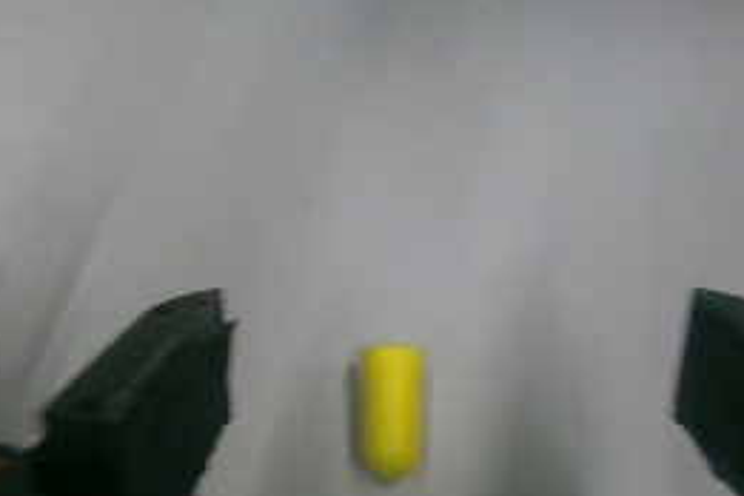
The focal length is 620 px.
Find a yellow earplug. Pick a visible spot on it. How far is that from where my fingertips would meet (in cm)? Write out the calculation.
Where the fingertips would meet: pixel (452, 329), depth: about 11.4 cm
Yellow earplug: pixel (391, 414), depth: about 11.8 cm
Ahead = object depth - fingertip depth = 11.8 - 11.4 = 0.4 cm
Right of the fingertips: about -1.1 cm
Down from the fingertips: about 1.7 cm
Straight-line distance = sqrt(ahead^2 + right^2 + down^2) = sqrt(0.4^2 + (-1.1)^2 + 1.7^2) = 2.1 cm
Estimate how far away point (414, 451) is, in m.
0.119
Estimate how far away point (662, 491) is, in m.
0.127
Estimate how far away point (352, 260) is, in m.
0.143
